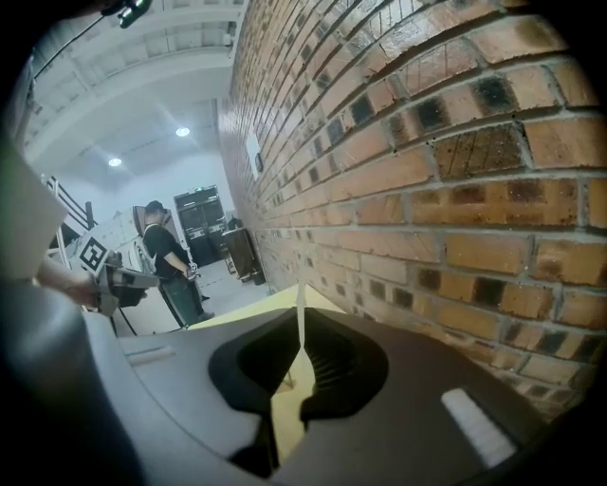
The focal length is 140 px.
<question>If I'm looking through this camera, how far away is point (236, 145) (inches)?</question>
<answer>Roughly 50.4 in from the viewpoint.</answer>
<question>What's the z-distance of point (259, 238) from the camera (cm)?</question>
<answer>About 167.3 cm from the camera.</answer>
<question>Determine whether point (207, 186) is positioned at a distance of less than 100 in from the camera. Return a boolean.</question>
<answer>false</answer>
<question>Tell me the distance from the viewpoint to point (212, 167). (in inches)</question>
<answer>Somewhere near 176.0 in.</answer>
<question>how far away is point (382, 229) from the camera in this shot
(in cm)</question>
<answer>Point (382, 229) sits about 24.9 cm away.</answer>
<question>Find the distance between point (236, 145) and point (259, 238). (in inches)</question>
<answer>I get 42.0 in.</answer>
